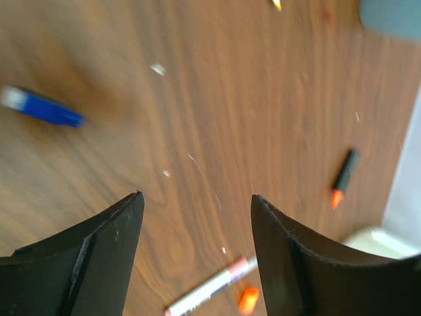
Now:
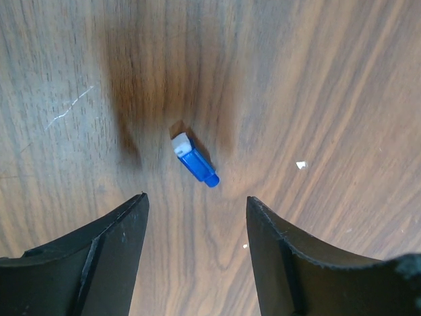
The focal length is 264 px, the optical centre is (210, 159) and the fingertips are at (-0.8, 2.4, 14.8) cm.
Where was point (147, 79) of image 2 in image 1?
out of view
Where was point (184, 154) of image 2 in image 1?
[17, 103]
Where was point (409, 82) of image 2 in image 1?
out of view
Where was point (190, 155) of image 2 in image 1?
[26, 104]
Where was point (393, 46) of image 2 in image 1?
out of view
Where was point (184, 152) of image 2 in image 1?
[15, 102]
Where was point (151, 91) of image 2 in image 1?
out of view
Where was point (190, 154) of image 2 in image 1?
[25, 102]
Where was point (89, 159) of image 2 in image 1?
out of view
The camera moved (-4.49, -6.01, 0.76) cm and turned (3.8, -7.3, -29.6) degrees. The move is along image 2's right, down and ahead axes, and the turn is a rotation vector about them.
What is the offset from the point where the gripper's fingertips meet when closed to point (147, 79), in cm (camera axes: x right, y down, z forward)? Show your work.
Same point in image 1: out of view, so can't triangulate
Estimated depth: about 13.4 cm
Right of the camera = (x - centre x) * depth / focal length = (147 - 210) * 13.4 / 264 = -3.2 cm
Down from the camera = (y - centre y) * depth / focal length = (79 - 159) * 13.4 / 264 = -4.1 cm
Offset = (right, down, depth) - fingertips = (-3.2, -4.1, 13.4) - (-0.8, 2.4, 14.8) = (-2.4, -6.5, -1.4) cm
Is that point where the fingertips would close? no
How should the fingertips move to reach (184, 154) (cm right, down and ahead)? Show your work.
Same point in image 1: (17, 103)
Lens distortion: small
With the camera's turn undone = (17, 103) rotated by (-3.8, 7.3, 29.6) degrees = (109, 52)
Parallax in y = 52 - 154 = -102 px
Pixels from centre = 52 - 159 = -107 px
Depth = (focal length * move down - pixels from centre * move ahead) / parallax = (264 * (-6.01) - (-107) * 0.76) / (-102) = (-1586.64 - (-81.32)) / (-102) = -1505.32 / (-102) = 14.8 cm
Right of the camera = (x - centre x) * depth / focal length = (184 - 210) * 14.8 / 264 = -1.5 cm
Down from the camera = (y - centre y) * depth / focal length = (154 - 159) * 14.8 / 264 = -0.3 cm
Offset = (right, down, depth) - fingertips = (-1.5, -0.3, 14.8) - (-0.8, 2.4, 14.8) = (-0.7, -2.7, 0.0) cm
Is that point where the fingertips would close? no
